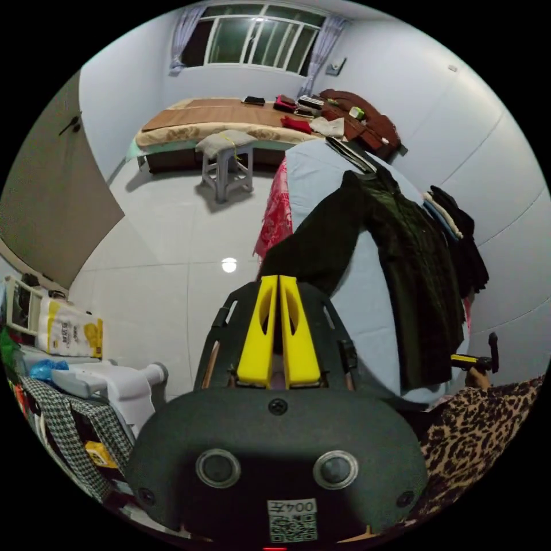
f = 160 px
(1) What's the depth of the point at x=375, y=364 in this frame?
(A) 269 mm (B) 161 mm
Solution: A
(2) For this image, determine the depth of the point at x=246, y=169.
(A) 648 mm (B) 1296 mm (C) 1833 mm (D) 917 mm
Solution: B
(3) quick q: the point at x=188, y=298 farther from cam than the point at x=242, y=224?
(A) No (B) Yes
Solution: A
(4) Need depth of the point at x=395, y=372 from the camera.
(A) 274 mm (B) 389 mm
Solution: A
(5) What's the camera's distance to the point at x=383, y=287?
(A) 743 mm (B) 339 mm (C) 1630 mm
Solution: B
